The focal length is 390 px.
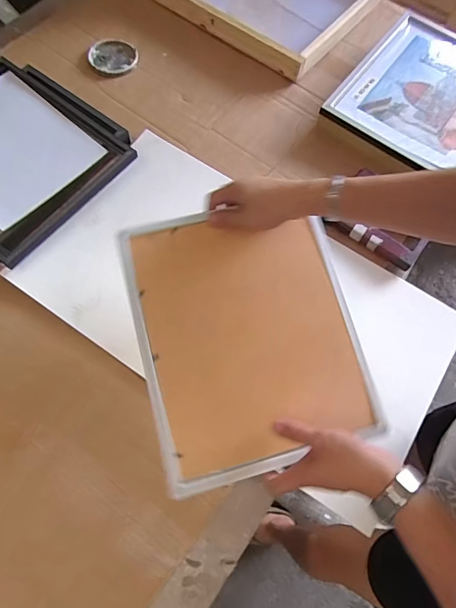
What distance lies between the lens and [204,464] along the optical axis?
0.447 metres

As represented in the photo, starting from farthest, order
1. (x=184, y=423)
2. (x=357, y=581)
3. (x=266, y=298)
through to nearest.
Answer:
(x=357, y=581) → (x=266, y=298) → (x=184, y=423)

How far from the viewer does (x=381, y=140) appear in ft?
2.219

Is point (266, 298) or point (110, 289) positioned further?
point (110, 289)

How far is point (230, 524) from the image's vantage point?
1.617 feet

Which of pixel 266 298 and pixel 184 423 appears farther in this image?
pixel 266 298

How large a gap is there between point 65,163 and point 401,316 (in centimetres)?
59.0

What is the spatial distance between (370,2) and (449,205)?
0.710 m

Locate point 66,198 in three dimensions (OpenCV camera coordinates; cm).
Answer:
(-25.6, -16.8, 62.1)

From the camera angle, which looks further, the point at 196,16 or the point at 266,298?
the point at 196,16

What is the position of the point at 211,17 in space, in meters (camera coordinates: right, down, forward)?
(-0.032, -0.565, 0.772)

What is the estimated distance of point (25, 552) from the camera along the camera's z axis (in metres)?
0.478

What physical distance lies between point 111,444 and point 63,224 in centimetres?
33.4

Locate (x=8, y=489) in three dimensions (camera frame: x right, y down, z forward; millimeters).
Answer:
(-281, 237, 499)

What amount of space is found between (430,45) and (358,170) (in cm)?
32.9

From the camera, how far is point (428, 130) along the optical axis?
0.688 m

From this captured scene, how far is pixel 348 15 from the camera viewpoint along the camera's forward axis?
803 mm

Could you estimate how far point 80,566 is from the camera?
0.475m

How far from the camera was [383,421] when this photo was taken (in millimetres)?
471

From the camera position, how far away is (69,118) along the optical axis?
655 millimetres

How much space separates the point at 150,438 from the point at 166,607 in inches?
7.49

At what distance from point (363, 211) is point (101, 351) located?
392mm

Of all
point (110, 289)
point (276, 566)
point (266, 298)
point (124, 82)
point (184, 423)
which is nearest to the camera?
point (184, 423)
